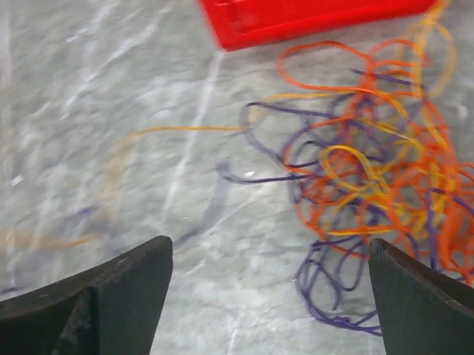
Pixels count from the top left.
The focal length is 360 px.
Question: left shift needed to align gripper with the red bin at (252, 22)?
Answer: Yes

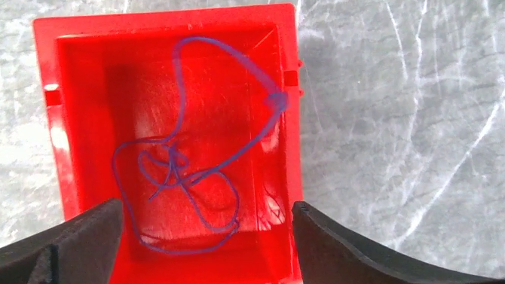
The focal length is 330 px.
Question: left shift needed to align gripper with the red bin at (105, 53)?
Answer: Yes

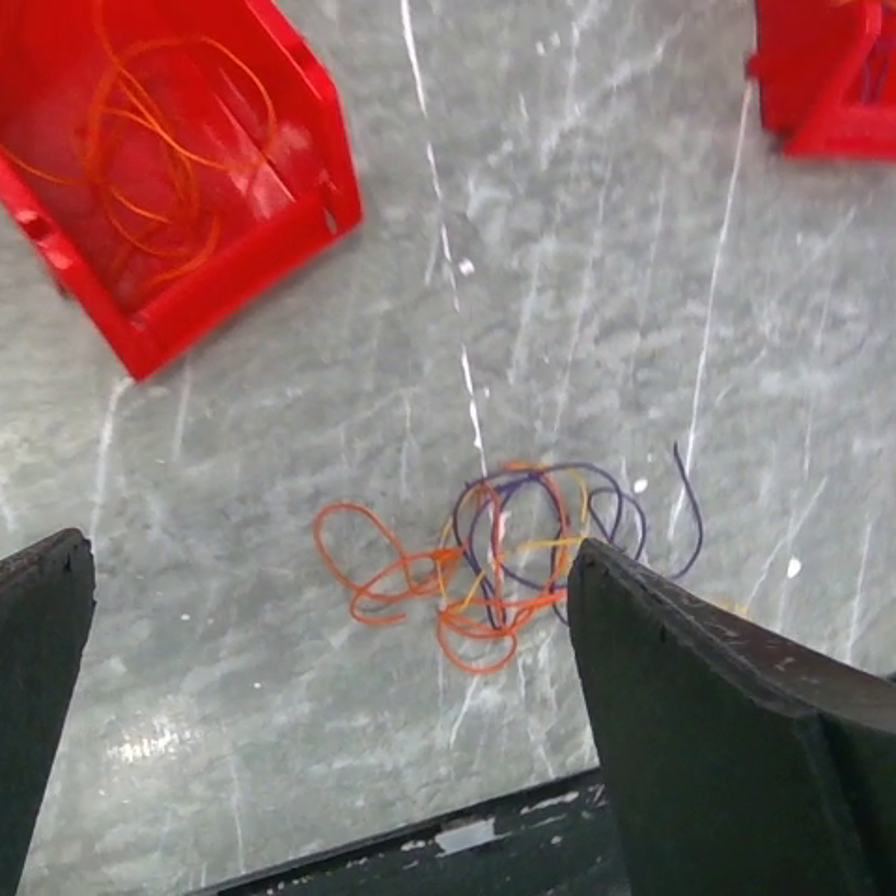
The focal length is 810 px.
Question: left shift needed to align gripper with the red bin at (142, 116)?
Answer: Yes

